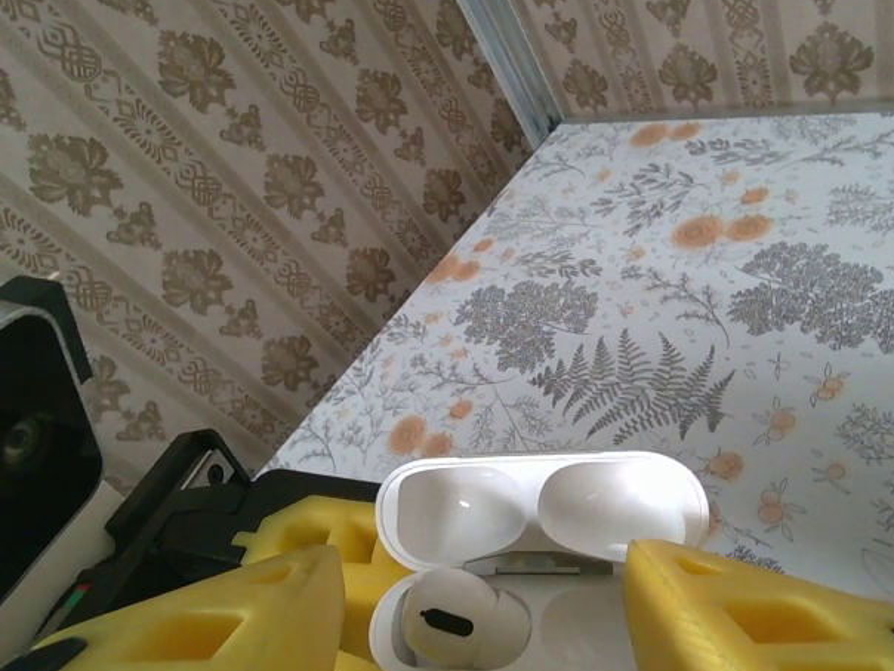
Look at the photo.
Is the charging case near (557, 519) misaligned with the gripper by more than 1 inch, going by the line the gripper points along?
A: Yes B: No
B
To reach the earbud in this image, which way should the charging case near (557, 519) go vertically?
A: up B: down
B
